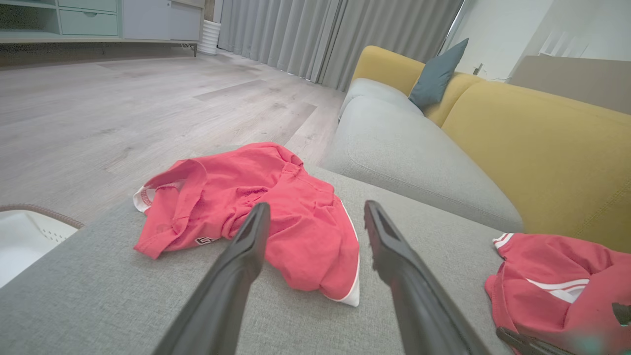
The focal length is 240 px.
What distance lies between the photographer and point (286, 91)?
2.49 meters

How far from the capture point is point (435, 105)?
168.6 cm

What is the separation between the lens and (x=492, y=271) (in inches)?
12.58

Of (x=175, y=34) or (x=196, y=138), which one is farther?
(x=175, y=34)

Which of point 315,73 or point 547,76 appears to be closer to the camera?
point 547,76

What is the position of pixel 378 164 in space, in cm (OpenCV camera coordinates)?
(16.6, -6.3, 63.7)

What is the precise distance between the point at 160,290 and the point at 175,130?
118.3 centimetres

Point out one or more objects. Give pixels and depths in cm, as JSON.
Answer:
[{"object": "blue pillow", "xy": [436, 74], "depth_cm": 168.6}]

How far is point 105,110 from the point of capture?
3.679 ft

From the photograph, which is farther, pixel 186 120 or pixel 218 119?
pixel 218 119

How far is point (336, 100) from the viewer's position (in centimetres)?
282.9

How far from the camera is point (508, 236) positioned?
39.0 centimetres

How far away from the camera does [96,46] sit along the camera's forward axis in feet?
6.19

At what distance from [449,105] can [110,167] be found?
1.79 m

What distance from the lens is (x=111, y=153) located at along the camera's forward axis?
2.914ft

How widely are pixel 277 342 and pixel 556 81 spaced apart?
67.05 inches

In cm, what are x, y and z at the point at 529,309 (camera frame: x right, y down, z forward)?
(22.4, 12.7, 24.2)

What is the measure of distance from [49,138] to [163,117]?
0.48 meters
